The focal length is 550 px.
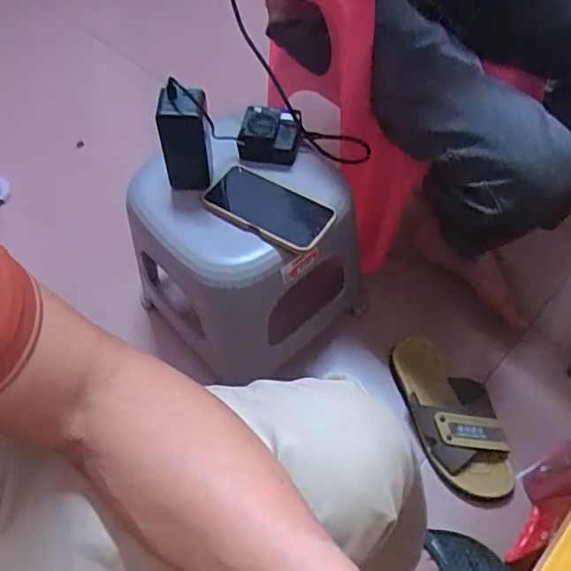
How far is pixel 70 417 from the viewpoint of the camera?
1.080ft

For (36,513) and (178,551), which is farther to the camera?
(36,513)

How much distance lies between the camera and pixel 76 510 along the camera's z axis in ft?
1.183

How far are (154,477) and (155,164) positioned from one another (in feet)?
1.643

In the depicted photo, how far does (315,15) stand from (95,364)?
0.554 m

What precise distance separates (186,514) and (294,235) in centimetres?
42.5

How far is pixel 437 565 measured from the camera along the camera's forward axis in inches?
28.95

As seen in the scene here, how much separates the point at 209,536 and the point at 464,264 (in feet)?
2.571

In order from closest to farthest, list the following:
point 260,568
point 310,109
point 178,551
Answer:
point 260,568
point 178,551
point 310,109

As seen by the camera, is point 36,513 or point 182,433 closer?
point 182,433

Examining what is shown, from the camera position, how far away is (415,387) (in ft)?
2.833

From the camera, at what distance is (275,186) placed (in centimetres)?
74.4

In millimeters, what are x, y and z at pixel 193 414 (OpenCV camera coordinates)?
(-54, 76, 324)

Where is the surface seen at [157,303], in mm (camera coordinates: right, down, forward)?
(-210, 30, 912)

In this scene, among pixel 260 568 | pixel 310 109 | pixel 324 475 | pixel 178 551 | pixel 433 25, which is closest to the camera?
pixel 260 568

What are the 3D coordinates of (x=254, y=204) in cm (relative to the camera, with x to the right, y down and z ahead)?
(-4.1, -10.6, 72.8)

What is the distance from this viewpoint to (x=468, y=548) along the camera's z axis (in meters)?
0.753

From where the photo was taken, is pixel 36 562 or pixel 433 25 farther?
pixel 433 25

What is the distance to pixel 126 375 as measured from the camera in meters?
0.334

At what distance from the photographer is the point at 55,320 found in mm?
324

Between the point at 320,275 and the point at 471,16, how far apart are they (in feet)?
1.244

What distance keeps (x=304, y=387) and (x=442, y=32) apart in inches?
20.95

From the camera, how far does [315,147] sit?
0.768 m
